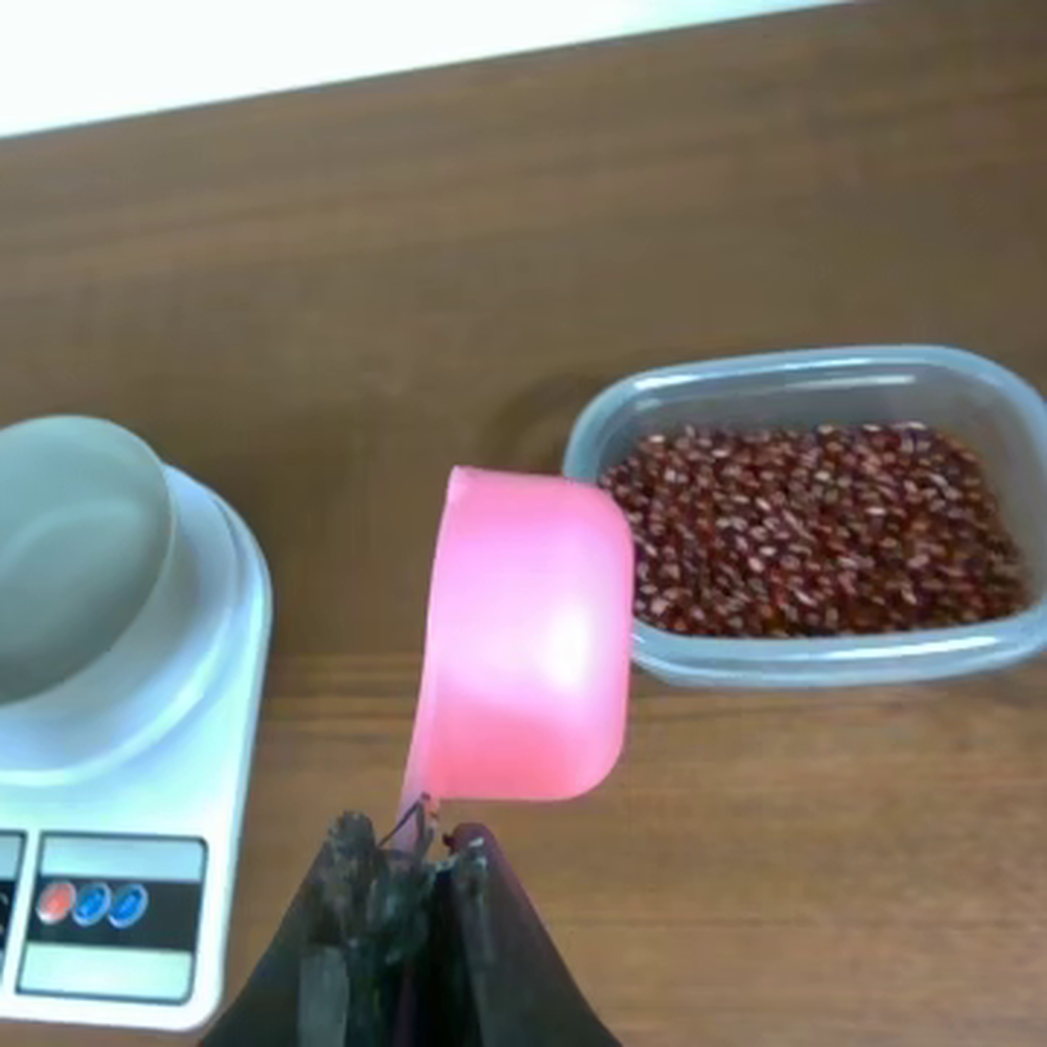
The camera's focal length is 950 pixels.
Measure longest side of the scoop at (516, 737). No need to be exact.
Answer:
I'd guess 4 cm.
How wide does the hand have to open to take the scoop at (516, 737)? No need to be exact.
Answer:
I'd estimate 2 cm.
